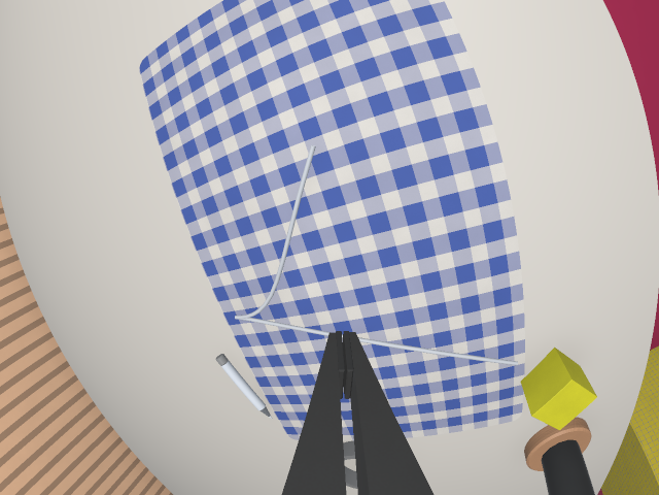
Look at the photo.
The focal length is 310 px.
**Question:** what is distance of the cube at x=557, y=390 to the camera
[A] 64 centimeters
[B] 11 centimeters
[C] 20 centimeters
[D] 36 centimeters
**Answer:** [C]

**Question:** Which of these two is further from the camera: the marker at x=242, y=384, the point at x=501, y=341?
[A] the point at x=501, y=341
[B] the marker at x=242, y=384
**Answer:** [B]

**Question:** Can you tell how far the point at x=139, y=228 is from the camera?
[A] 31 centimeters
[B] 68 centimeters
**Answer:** [A]

